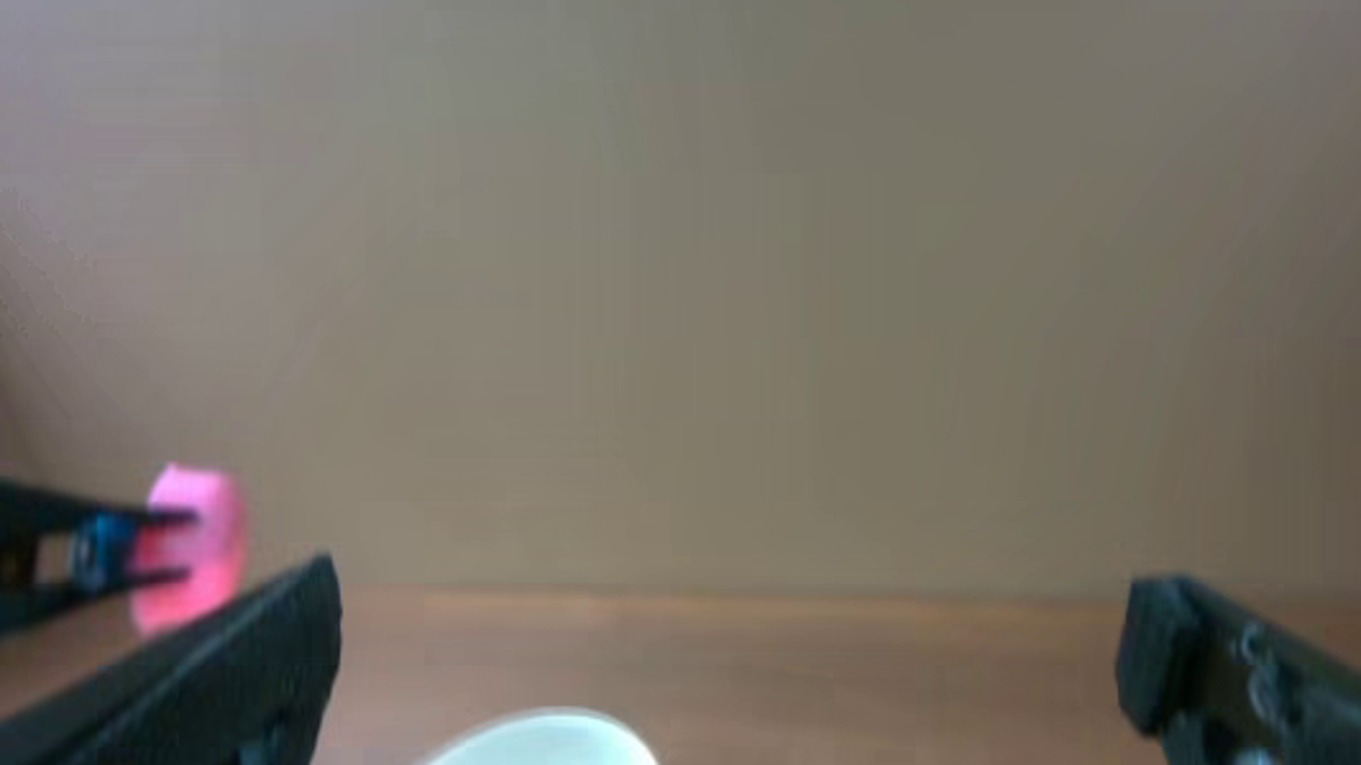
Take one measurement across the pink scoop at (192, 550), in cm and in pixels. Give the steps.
Actual span ≈ 5.0 cm
Endpoints: (134, 550), (244, 550)
Span in the image = 244 − 134 = 110 px
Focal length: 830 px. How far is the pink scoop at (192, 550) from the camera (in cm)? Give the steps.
Distance from the camera = focal length × actual span / span in the image = 830 × 5.0 / 110 = 37.7 cm
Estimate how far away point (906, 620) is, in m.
0.66
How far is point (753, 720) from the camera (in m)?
0.59
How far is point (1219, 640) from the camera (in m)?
0.08
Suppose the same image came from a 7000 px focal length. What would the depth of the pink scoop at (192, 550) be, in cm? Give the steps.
Distance from the camera = focal length × actual span / span in the image = 7000 × 5.0 / 110 = 318.2 cm
